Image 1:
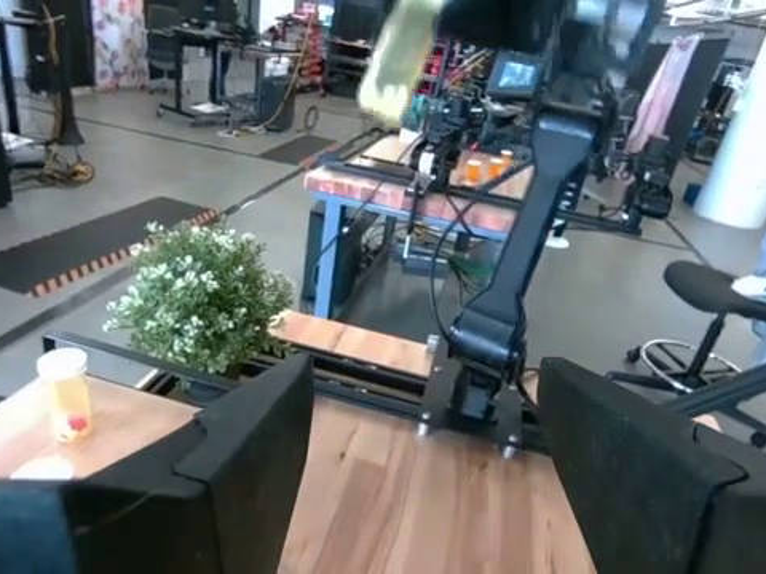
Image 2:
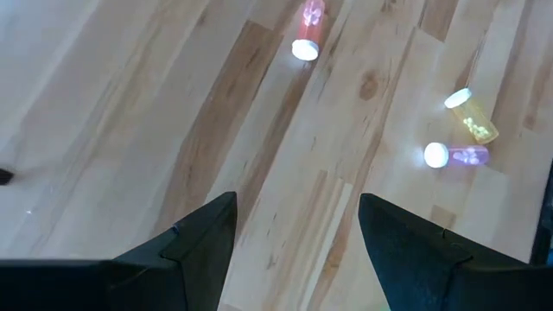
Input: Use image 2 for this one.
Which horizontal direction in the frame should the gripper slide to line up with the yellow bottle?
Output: Right.
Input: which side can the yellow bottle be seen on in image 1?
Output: Left.
